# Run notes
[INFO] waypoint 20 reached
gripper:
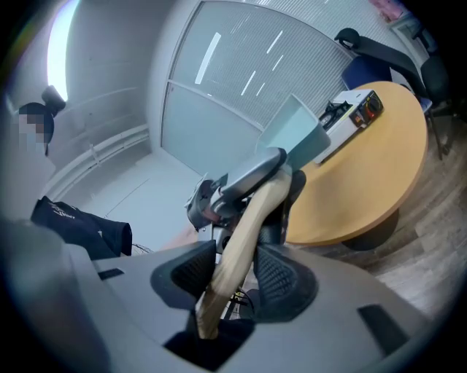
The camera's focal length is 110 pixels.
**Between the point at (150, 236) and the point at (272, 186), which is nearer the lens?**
The point at (272, 186) is nearer.

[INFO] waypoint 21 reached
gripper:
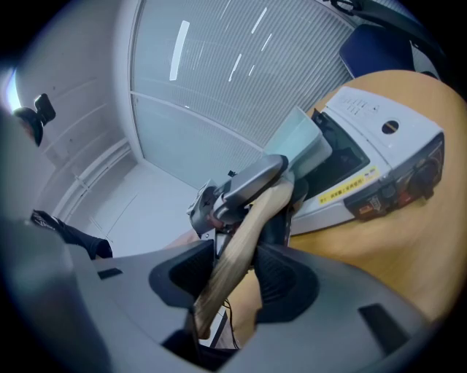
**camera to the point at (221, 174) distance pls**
The point at (221, 174) sits about 47.3 inches away.

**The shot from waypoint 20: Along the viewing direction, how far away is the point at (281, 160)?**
3.5 inches from the camera.

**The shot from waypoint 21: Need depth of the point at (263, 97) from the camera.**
About 22.5 inches from the camera.

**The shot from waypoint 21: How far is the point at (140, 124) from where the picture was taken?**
Close to 40.0 inches.

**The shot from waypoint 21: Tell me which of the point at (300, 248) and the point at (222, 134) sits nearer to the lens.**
Looks like the point at (300, 248).

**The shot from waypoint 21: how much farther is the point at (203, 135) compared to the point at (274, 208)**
I'd say 32.7 inches.

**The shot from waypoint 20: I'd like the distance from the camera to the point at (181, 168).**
The point at (181, 168) sits about 67.0 inches away.

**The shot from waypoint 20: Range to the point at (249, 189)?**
About 4.0 inches.

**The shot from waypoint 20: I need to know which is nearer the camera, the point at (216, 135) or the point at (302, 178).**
I'd say the point at (302, 178).

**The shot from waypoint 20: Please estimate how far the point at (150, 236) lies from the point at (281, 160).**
About 64.9 inches, straight-line.

